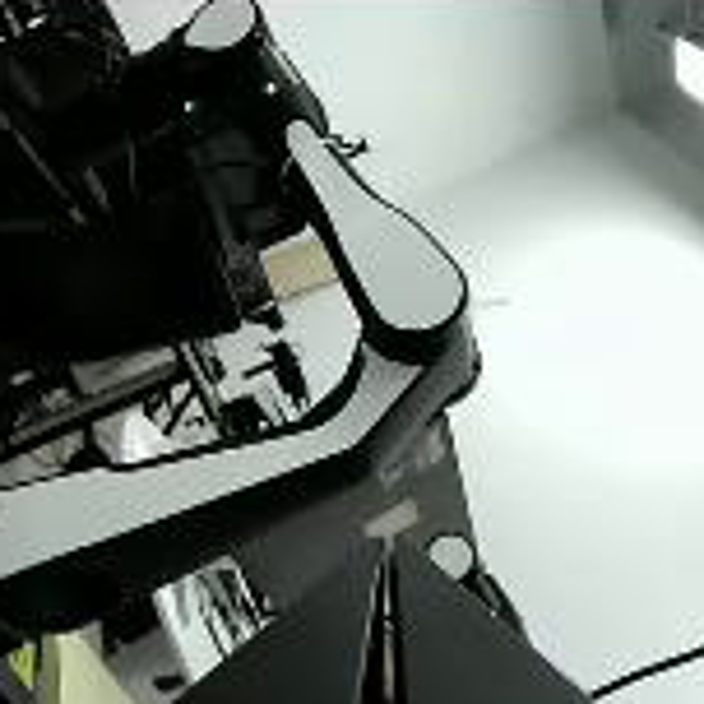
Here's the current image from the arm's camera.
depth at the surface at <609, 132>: 5.12 m
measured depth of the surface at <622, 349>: 4.03 m
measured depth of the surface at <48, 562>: 0.59 m
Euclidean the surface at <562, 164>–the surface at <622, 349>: 1.30 m
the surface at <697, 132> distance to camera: 4.92 m
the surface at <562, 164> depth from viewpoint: 5.03 m
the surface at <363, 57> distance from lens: 4.72 m
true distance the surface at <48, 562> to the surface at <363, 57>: 4.34 m
